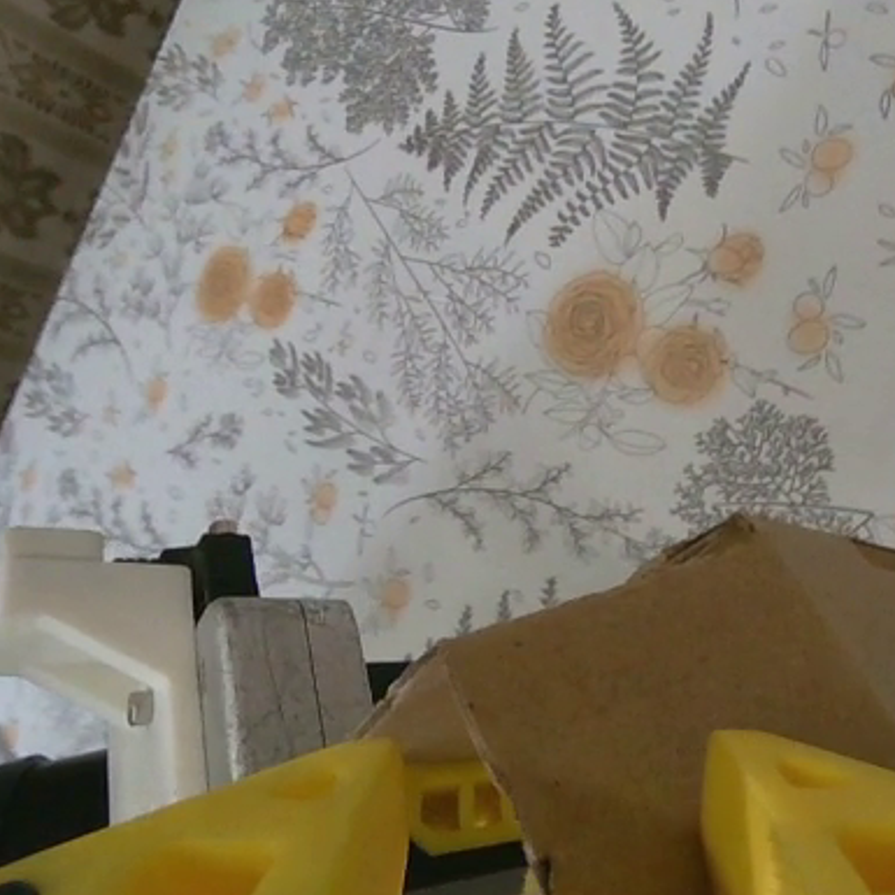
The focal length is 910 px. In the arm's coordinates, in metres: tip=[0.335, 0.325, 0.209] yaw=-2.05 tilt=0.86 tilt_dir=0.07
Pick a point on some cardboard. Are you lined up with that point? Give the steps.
Cardboard: at (835, 642)
Spot straight below the gripper: (566, 775)
Error right in the image ≈ 0.020 m
Error up in the image ≈ 0.014 m
Image right, in the arm's axes = (cos(yaw), sin(yaw)) = (cos(-2.05), sin(-2.05)) = (-0.461, -0.887)
Image up, in the arm's axes = (-sin(yaw), cos(yaw)) = (0.887, -0.461)
Move = error right · image right + error up · image up = 0.020 · (-0.461, -0.887) + 0.014 · (0.887, -0.461) = (0.003, -0.024) m
New position = tip + move = (0.335, 0.325) + (0.003, -0.024) = (0.338, 0.301) m
Distance to move = √(0.003² + (-0.024)²) = 0.024 m
Lined up (within 0.02 m)? 0.024 ≥ 0.02, so no
